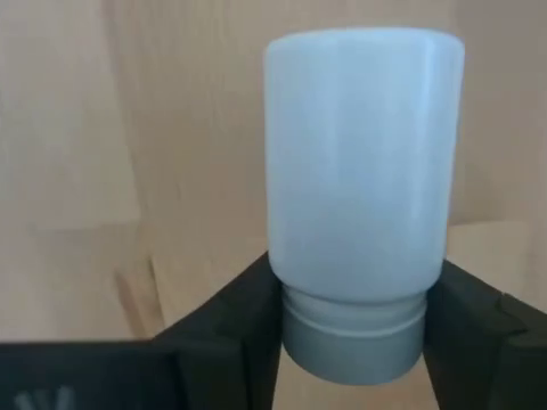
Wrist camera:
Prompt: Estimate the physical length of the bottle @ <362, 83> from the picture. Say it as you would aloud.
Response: Seven centimetres

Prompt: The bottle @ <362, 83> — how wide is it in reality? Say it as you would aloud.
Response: Four centimetres

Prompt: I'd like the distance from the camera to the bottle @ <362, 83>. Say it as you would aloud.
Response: Seven centimetres

